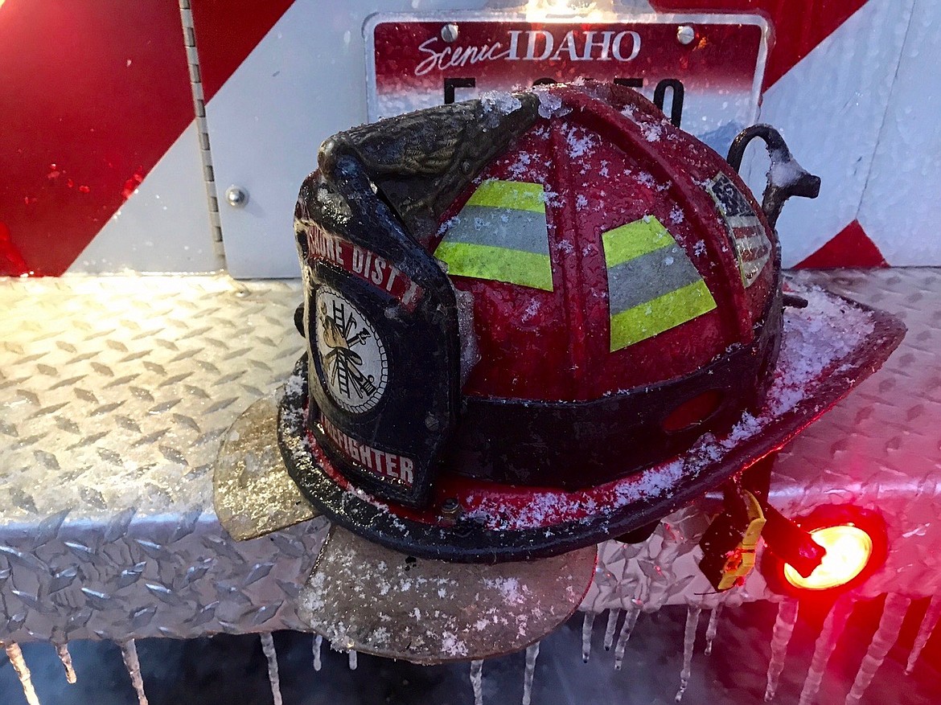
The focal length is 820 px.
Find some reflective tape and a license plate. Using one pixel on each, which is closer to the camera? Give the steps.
Reflective tape: pixel (649, 283), depth ≈ 38.7 cm
License plate: pixel (573, 51), depth ≈ 62.6 cm
Compare the depths: 38.7 < 62.6
Closer: reflective tape
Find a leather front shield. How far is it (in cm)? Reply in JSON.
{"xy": [375, 336], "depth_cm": 38.0}
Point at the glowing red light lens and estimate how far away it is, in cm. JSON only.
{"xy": [836, 559], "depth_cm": 49.8}
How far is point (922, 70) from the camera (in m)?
0.672
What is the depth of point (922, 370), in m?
0.599
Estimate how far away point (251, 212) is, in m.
0.700
